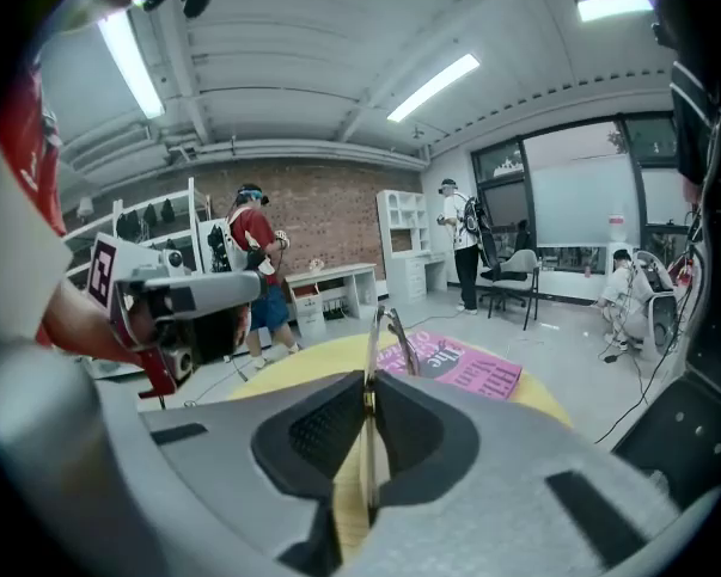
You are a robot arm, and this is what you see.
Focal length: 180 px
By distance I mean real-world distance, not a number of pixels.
distance between point (x=464, y=361) and point (x=215, y=372) = 2.3 m
dist point (x=417, y=345) to point (x=316, y=148) = 2.9 m
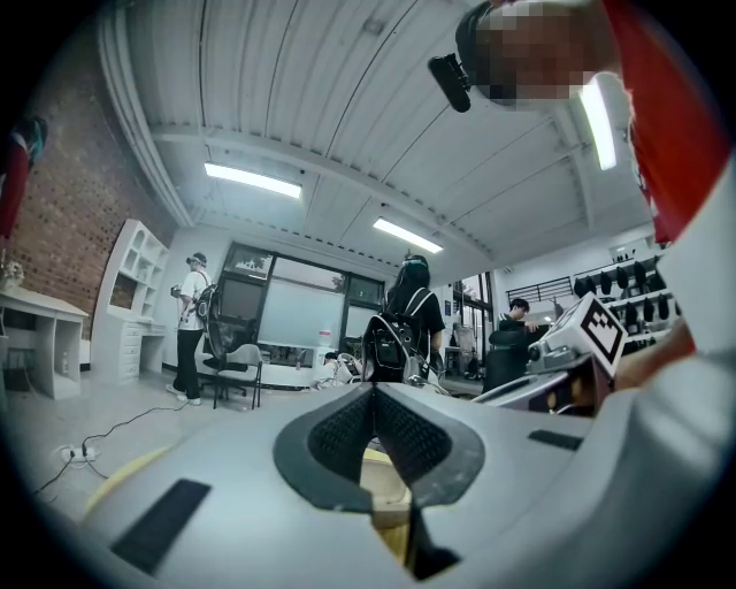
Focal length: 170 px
distance between point (x=483, y=241) and point (x=446, y=311) = 2.7 m
dist point (x=327, y=158) to point (x=380, y=235) = 1.7 m
